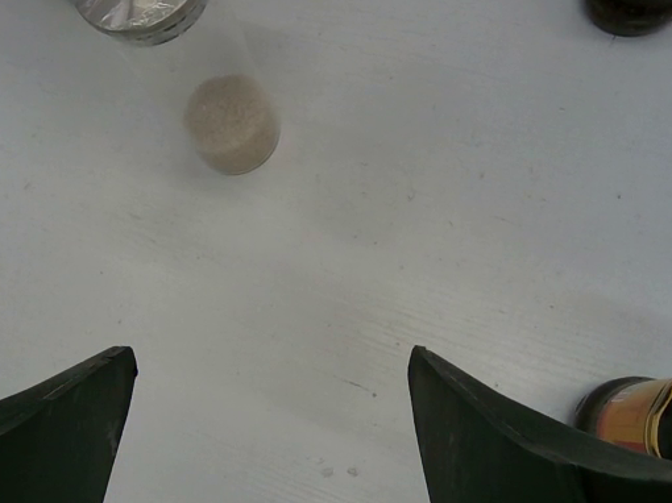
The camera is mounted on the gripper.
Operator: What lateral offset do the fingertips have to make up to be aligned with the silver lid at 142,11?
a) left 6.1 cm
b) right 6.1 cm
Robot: a) left 6.1 cm
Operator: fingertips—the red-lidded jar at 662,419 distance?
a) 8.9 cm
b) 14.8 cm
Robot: b) 14.8 cm
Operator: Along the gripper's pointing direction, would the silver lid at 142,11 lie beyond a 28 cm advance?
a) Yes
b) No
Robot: b) No
